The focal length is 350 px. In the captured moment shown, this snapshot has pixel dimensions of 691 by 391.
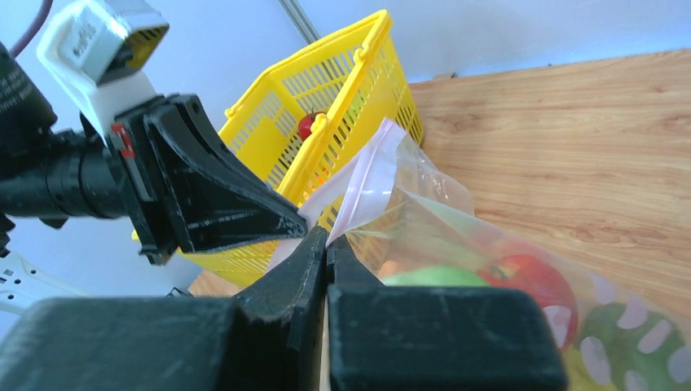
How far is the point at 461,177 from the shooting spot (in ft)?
1.852

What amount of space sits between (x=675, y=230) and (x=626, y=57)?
333 millimetres

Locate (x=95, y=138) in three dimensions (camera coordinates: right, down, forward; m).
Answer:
(-0.158, -0.036, 0.222)

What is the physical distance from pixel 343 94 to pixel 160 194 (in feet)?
0.936

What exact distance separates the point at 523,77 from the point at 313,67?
1.316 feet

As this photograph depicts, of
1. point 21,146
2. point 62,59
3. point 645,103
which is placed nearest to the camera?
point 62,59

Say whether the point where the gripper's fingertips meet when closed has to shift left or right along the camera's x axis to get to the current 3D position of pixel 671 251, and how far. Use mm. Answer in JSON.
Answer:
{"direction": "right", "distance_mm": 331}

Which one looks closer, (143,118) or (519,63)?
(143,118)

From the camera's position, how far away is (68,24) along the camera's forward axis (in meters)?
0.170

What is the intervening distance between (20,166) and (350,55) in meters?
0.530

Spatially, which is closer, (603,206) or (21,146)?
(21,146)

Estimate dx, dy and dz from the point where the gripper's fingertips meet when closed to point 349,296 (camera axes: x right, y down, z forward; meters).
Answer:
(0.007, -0.008, -0.115)

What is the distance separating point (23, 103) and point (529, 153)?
0.567m

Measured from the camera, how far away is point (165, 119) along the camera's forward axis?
7.80 inches

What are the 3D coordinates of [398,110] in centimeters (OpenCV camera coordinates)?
(9.3, -13.8, 57.6)

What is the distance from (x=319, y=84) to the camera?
0.717 m

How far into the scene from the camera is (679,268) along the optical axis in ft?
1.083

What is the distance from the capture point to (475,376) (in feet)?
0.095

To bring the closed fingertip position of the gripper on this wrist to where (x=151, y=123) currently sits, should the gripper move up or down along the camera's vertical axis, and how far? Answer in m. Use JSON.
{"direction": "up", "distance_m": 0.058}

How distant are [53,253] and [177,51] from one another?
0.493 metres

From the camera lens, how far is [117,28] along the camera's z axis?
0.557 ft

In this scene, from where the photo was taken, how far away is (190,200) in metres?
0.227

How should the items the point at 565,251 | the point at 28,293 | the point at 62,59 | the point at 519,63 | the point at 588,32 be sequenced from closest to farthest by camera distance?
1. the point at 62,59
2. the point at 565,251
3. the point at 28,293
4. the point at 588,32
5. the point at 519,63

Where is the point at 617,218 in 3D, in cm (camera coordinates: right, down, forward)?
(31.1, 2.8, 39.0)

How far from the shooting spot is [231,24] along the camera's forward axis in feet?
2.777

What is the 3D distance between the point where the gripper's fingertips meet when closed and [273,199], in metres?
0.097

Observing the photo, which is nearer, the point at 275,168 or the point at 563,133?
the point at 563,133
